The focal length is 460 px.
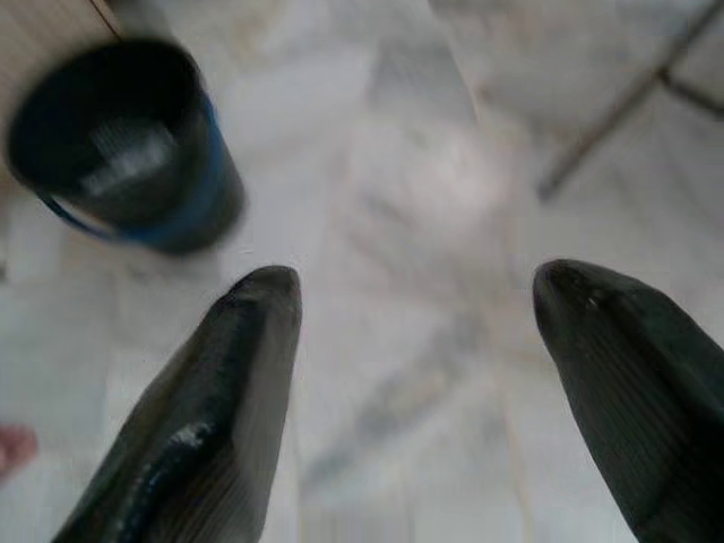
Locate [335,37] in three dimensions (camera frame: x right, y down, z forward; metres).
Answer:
(-0.045, -0.500, 1.013)

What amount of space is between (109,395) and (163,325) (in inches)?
5.79

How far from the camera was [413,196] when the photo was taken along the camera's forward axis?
0.876 metres

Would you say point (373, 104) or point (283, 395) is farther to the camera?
point (373, 104)

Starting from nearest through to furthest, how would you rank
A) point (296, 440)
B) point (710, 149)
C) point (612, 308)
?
1. point (612, 308)
2. point (296, 440)
3. point (710, 149)

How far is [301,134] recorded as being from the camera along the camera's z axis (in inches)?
36.88

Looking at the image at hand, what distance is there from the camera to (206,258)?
86.8cm

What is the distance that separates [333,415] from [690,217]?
2.454 ft

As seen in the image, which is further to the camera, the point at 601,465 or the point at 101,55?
the point at 101,55

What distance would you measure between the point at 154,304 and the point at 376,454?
47.6 cm

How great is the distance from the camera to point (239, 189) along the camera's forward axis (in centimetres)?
86.0

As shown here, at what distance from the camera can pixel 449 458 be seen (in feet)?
2.349

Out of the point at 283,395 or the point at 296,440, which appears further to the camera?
the point at 296,440

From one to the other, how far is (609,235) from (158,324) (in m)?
0.840

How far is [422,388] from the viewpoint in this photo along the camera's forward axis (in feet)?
2.476

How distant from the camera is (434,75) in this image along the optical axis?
963 mm

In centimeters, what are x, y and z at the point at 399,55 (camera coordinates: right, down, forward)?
(9.5, -44.8, 98.6)

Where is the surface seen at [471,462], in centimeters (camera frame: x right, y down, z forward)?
(18.0, 30.8, 71.3)

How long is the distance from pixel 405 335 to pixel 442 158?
356 mm

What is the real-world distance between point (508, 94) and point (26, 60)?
2.925 ft

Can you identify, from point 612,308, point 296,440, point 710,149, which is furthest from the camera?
point 710,149

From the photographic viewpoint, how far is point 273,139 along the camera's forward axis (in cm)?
93.6

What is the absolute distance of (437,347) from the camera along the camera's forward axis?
0.779 metres
